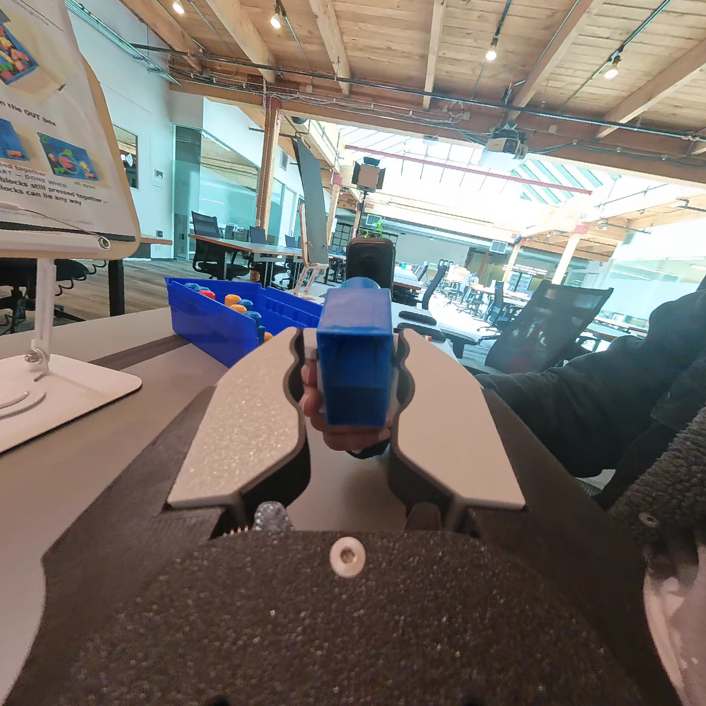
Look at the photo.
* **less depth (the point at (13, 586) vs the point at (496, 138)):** The point at (13, 586).
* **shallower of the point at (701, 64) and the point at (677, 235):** The point at (701, 64).
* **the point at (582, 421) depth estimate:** 0.35 m.
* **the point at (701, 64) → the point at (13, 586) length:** 4.96 m.
